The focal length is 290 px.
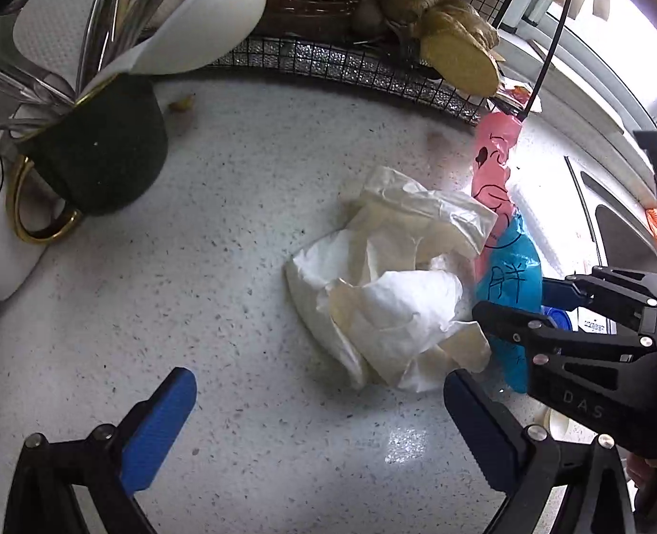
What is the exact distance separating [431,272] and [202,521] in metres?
0.17

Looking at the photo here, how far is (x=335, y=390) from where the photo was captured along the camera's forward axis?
13.1cm

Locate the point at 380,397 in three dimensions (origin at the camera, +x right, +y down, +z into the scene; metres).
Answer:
(0.026, 0.064, 0.133)

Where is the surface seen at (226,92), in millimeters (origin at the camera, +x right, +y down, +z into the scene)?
(-80, -141, 193)

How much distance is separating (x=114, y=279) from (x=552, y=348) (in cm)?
22.0

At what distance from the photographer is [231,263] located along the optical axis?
146 millimetres

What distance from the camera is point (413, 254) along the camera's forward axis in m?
0.13

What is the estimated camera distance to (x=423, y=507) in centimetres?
11.2

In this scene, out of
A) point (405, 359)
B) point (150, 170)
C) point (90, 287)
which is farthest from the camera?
point (150, 170)

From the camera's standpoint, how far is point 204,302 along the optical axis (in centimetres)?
13.7

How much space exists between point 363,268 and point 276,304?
0.05 metres

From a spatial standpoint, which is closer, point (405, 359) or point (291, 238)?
point (405, 359)

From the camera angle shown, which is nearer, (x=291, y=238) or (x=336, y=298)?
(x=336, y=298)

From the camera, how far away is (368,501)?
0.11 metres

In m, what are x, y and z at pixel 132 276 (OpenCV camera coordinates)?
(-0.108, 0.004, 0.135)

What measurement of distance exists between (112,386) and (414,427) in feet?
0.53

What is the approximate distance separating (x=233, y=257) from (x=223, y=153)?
0.07 m

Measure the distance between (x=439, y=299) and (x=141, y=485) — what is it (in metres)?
0.12

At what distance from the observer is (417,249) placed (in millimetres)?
131

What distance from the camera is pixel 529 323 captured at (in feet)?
0.36

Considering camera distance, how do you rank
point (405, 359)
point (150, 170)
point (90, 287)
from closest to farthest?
point (405, 359), point (90, 287), point (150, 170)

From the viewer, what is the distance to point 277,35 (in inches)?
6.10

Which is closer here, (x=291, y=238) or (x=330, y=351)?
(x=330, y=351)
